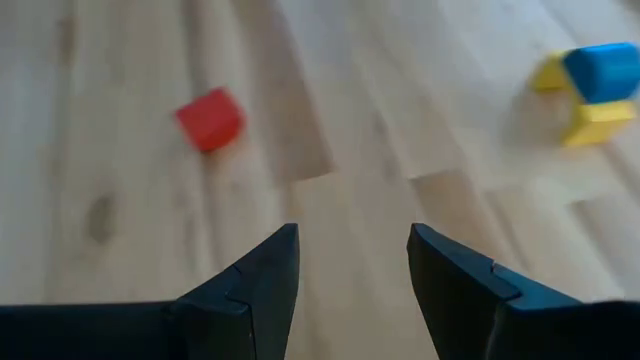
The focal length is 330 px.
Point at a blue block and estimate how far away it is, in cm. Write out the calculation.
Location: (603, 65)
Opposite edges: (599, 45), (607, 101)
Span in the image = sqrt((607 - 599)^2 + (101 - 45)^2) = 57 px
True span: about 3.4 cm
Distance from the camera = focal length * true span / span in the image = 330 * 3.4 / 57 = 19.7 cm
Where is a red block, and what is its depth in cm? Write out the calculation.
Location: (212, 120)
Opposite edges: (188, 134), (237, 107)
Span in the image = sqrt((237 - 188)^2 + (134 - 107)^2) = 56 px
True span: about 3.5 cm
Distance from the camera = focal length * true span / span in the image = 330 * 3.5 / 56 = 20.6 cm
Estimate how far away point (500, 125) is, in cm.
23.0
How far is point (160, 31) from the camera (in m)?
0.27
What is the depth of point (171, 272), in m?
0.19
